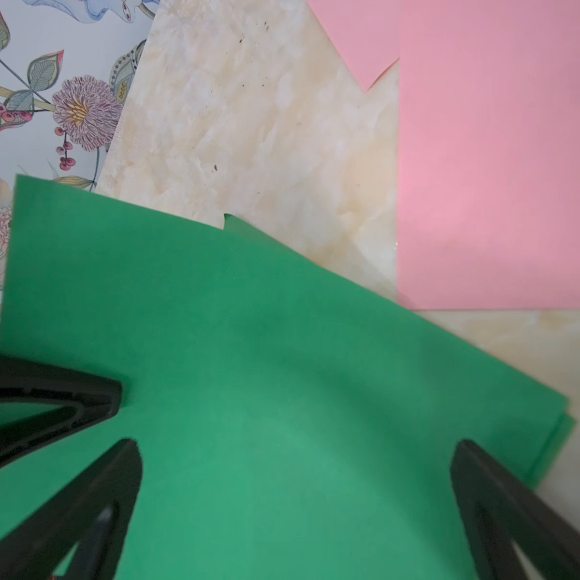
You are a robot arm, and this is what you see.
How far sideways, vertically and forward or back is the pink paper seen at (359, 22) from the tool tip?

About 31 millimeters right, 123 millimeters up and 142 millimeters forward.

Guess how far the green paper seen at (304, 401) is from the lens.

About 137 millimeters.

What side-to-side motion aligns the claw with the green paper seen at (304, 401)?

Approximately 3 millimeters right.

